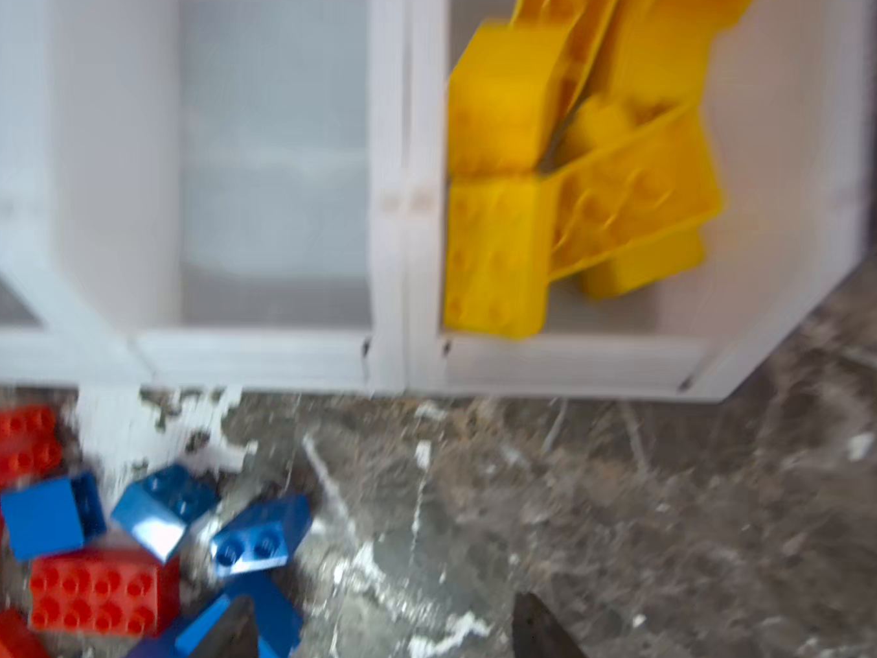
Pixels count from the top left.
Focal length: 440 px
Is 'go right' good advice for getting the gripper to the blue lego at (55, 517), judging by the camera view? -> No
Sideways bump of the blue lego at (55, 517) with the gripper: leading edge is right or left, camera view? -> Left
